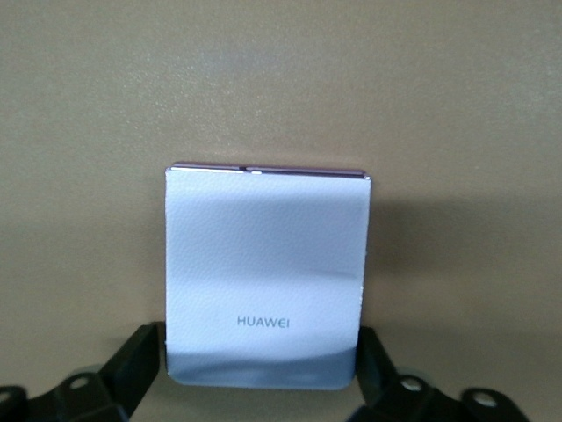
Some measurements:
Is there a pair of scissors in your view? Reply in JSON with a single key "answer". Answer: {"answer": "no"}
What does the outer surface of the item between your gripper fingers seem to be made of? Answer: It seems to be made of white textured leather or a leather-like material.
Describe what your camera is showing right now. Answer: A white, squarish Huawei-branded item with a textured surface sits between two black gripper fingers against a plain tan background.
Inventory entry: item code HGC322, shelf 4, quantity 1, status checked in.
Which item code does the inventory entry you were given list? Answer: The item code listed is HGC322.
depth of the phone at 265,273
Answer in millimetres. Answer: ~128mm.
